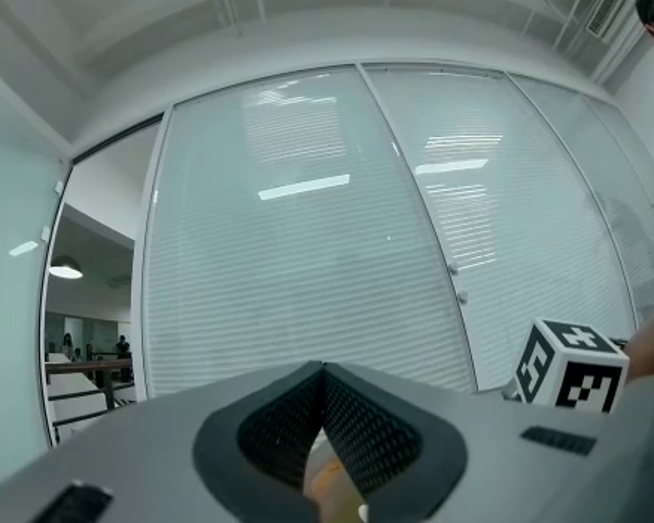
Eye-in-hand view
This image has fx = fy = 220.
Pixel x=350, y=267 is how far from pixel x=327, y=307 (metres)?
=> 0.149 m.
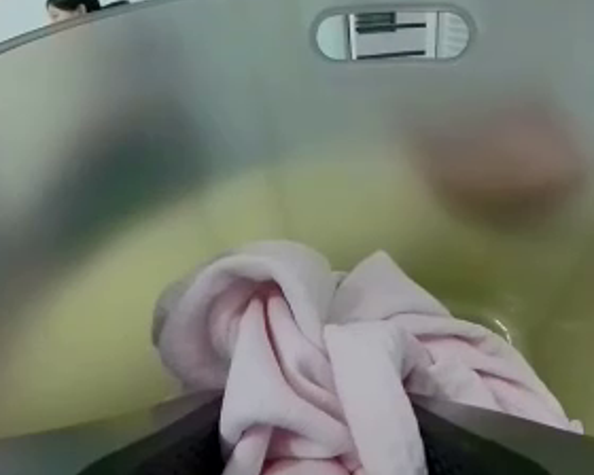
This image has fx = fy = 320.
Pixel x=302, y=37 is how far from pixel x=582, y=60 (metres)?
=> 0.153 m.
